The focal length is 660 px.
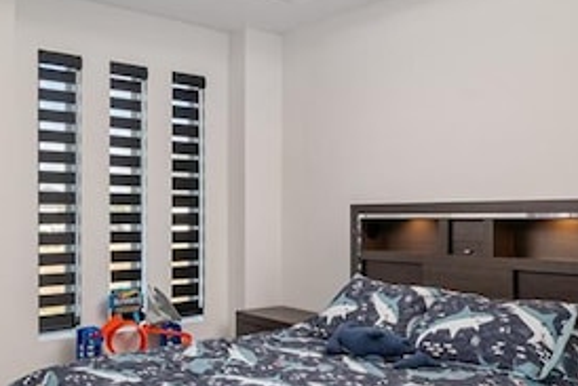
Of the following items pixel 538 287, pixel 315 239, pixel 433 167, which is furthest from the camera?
pixel 315 239

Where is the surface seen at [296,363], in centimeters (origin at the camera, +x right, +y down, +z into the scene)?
(3, 70, 266)

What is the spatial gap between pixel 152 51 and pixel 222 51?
1.86 feet

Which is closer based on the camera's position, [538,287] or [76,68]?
[538,287]

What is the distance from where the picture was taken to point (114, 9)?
13.6 ft

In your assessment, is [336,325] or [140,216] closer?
[336,325]

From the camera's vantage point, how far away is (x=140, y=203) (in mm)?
4236

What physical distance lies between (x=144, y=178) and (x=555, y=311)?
262cm

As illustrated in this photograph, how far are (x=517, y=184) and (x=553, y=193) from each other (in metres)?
0.19

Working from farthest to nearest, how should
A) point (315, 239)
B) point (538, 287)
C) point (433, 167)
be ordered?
1. point (315, 239)
2. point (433, 167)
3. point (538, 287)

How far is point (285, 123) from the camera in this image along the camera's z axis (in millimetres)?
4755

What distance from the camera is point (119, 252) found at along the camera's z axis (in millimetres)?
4142

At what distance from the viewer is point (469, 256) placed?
10.9 ft

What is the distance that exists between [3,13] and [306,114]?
2.03 metres

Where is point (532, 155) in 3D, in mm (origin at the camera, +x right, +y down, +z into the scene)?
(1209, -188, 3314)

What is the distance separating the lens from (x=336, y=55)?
439 cm

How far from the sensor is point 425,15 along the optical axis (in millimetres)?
3842

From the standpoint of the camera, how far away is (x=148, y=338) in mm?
3960

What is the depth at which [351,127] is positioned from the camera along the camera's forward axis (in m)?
4.27

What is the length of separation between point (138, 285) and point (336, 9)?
2.21 metres

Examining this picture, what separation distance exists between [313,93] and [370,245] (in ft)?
3.97

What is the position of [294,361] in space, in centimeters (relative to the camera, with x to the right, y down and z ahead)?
(2, 70, 270)

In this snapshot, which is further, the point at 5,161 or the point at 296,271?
the point at 296,271
